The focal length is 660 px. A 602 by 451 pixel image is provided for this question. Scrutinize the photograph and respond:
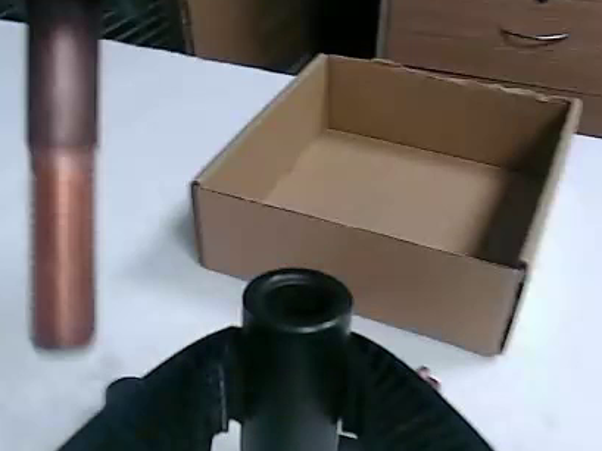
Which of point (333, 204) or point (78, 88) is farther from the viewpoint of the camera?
point (333, 204)

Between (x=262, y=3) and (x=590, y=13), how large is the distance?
646 millimetres

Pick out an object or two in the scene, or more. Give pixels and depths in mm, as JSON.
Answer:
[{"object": "black sleeve", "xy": [293, 369], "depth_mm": 120}, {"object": "held bolt", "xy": [62, 224], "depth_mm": 97}]

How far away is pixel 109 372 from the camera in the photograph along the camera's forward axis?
0.28 metres

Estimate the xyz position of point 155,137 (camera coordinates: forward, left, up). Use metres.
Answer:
(0.433, 0.094, 0.057)

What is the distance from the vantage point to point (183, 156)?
1.365ft

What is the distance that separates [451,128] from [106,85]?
0.831 ft

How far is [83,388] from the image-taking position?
27.4cm

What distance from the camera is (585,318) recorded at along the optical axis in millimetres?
303

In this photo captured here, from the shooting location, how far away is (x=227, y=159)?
0.32 meters

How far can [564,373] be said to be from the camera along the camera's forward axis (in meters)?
0.28

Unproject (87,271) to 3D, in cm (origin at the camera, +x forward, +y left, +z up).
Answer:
(10.0, 3.2, -0.7)

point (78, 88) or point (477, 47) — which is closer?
point (78, 88)

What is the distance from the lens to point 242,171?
33.6 cm

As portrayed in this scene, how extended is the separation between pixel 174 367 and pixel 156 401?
10mm

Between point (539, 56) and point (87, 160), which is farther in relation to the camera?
point (539, 56)

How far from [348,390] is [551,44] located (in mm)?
1077

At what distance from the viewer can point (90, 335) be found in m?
0.10
